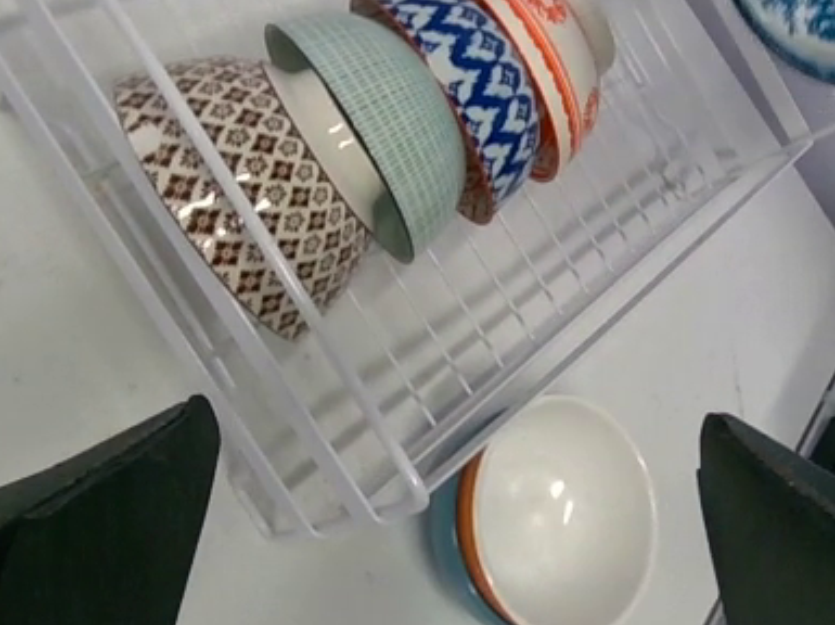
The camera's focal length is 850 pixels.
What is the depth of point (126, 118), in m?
0.275
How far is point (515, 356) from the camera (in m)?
0.491
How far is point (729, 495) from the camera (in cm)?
13.1
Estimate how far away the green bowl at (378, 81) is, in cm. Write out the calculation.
True size ≈ 9.2 cm
Edge pixels: (321, 15), (445, 224)
Size in the image = √((445 − 321)² + (224 − 15)²) = 243 px
Distance = focal length × true size ÷ size in the image = 850 × 9.2 ÷ 243 = 32.2 cm
